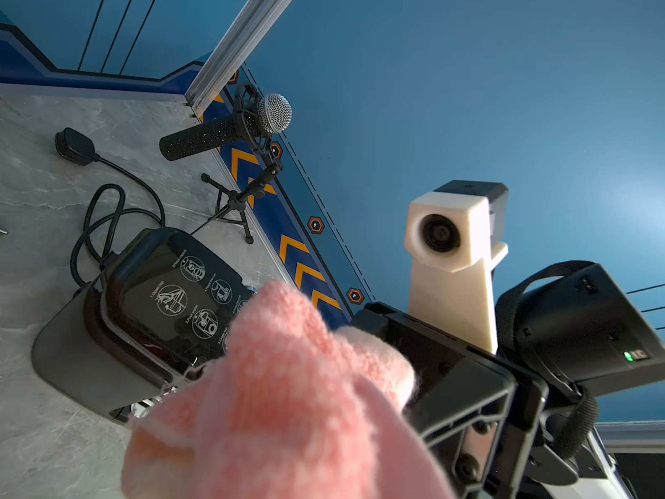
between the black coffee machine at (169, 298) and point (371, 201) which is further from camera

point (371, 201)

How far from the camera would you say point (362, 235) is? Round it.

66 centimeters

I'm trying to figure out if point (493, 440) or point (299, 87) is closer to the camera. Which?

point (493, 440)

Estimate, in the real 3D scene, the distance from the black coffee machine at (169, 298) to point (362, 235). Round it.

49 centimeters

